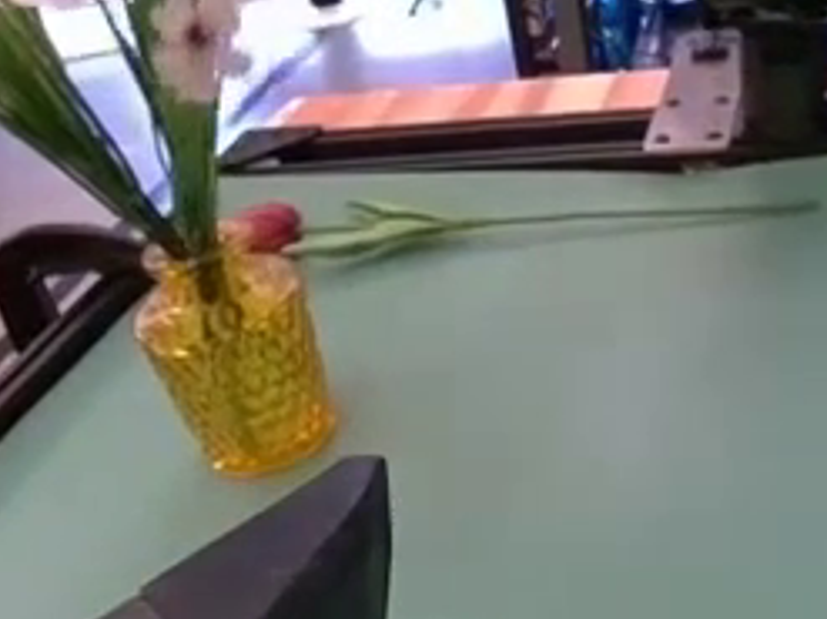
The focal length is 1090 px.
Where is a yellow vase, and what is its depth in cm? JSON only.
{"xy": [236, 363], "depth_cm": 44.3}
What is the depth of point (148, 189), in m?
0.423
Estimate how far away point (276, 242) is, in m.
0.626
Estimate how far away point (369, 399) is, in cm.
50.1
